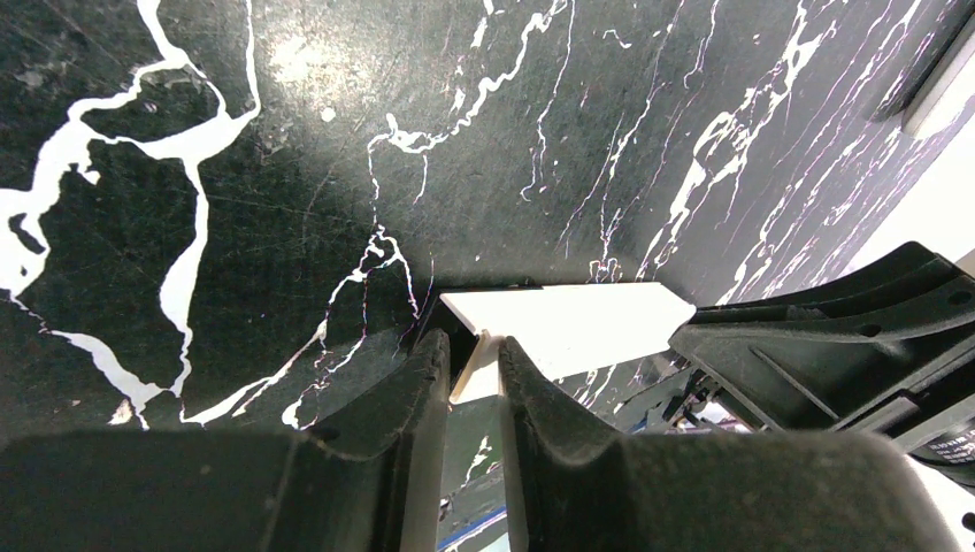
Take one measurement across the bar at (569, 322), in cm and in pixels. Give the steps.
Physical span ≈ 3.4 cm
Edges: (566, 285), (575, 374)
Span in pixels = √((575 − 566)² + (374 − 285)²) = 89 px
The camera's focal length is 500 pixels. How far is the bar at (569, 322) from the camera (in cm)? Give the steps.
Distance = focal length × physical span ÷ span in pixels = 500 × 3.4 ÷ 89 = 19.1 cm
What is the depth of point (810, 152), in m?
0.283
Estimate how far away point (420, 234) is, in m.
0.135
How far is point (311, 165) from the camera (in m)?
0.104
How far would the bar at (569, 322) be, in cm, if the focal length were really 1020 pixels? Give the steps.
Distance = focal length × physical span ÷ span in pixels = 1020 × 3.4 ÷ 89 = 39.0 cm
